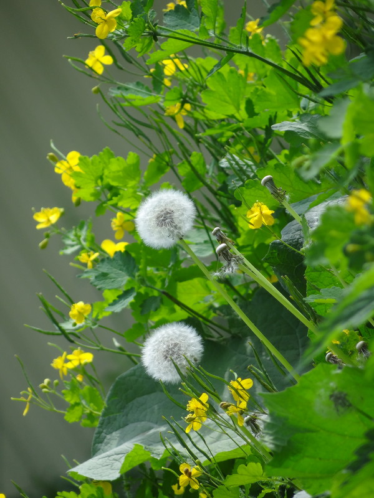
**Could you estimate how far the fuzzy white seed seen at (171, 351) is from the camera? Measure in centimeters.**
56.4 cm

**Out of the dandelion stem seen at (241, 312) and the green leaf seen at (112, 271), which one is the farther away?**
the green leaf

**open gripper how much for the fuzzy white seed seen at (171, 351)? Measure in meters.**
0.047 m

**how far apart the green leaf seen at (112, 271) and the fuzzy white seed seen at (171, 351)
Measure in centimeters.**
11.8 cm

